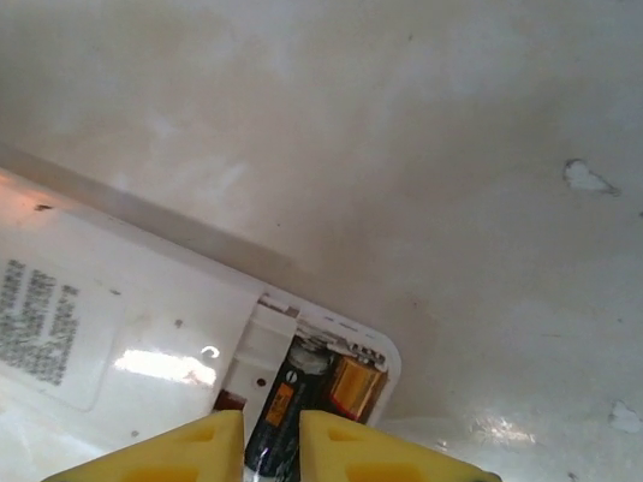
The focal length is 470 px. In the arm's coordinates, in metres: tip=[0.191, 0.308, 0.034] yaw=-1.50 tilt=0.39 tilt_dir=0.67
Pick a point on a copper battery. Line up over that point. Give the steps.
Copper battery: at (356, 385)
Spot straight below the gripper: (284, 406)
Error right in the picture ~ 0.015 m
Error up in the picture ~ 0.006 m
Picture right, in the arm's axes = (cos(yaw), sin(yaw)) = (cos(-1.50), sin(-1.50)) = (0.071, -0.997)
Picture up, in the arm's axes = (-sin(yaw), cos(yaw)) = (0.997, 0.071)
Move = error right * picture right + error up * picture up = 0.015 * (0.071, -0.997) + 0.006 * (0.997, 0.071) = (0.007, -0.015) m
Target = tip + move = (0.191, 0.308) + (0.007, -0.015) = (0.198, 0.293) m
Distance to move = sqrt(0.007**2 + (-0.015)**2) = 0.017 m
Lined up before the move (within 0.02 m)? 0.017 < 0.02, so yes
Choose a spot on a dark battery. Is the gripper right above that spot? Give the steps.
Dark battery: at (275, 406)
Spot straight below the gripper: (284, 406)
Error right in the picture ~ -0.002 m
Error up in the picture ~ -0.001 m
Picture right, in the arm's axes = (cos(yaw), sin(yaw)) = (cos(-1.50), sin(-1.50)) = (0.071, -0.997)
Picture up, in the arm's axes = (-sin(yaw), cos(yaw)) = (0.997, 0.071)
Move = error right * picture right + error up * picture up = -0.002 * (0.071, -0.997) + (-0.001) * (0.997, 0.071) = (-0.001, 0.002) m
Target = tip + move = (0.191, 0.308) + (-0.001, 0.002) = (0.190, 0.310) m
Distance to move = sqrt((-0.001)**2 + 0.002**2) = 0.002 m
Lined up (within 0.02 m)? 0.002 < 0.02, so yes
